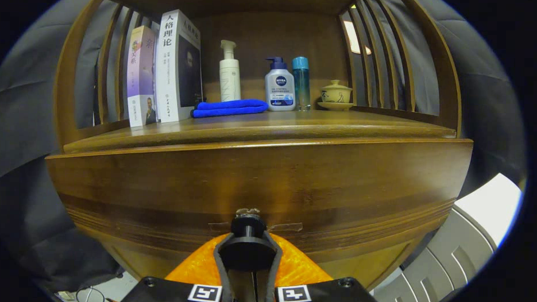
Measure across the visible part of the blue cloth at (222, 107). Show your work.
Physical size ≈ 13.7 cm
Endpoints: (192, 110), (267, 104)
Size in the image = √((267 − 192)² + (110 − 104)²) = 75 px
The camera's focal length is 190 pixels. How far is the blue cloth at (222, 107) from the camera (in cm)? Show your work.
Distance = focal length × physical size ÷ size in the image = 190 × 13.7 ÷ 75 = 34.7 cm
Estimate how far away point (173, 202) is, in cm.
16.3
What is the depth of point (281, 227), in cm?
16.4
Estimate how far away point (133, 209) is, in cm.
17.0
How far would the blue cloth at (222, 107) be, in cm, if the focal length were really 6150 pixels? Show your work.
Distance = focal length × physical size ÷ size in the image = 6150 × 13.7 ÷ 75 = 1123.4 cm
